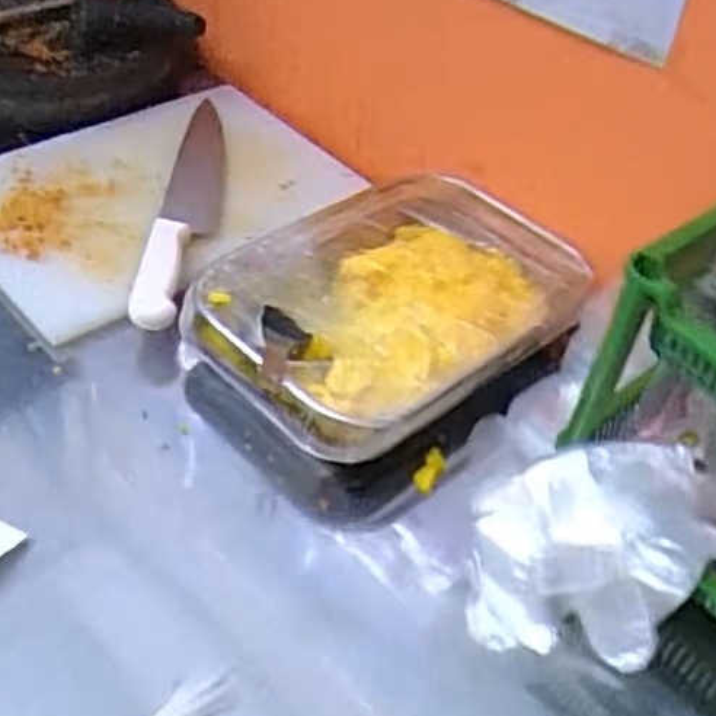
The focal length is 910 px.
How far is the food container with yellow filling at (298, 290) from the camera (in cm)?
73.3
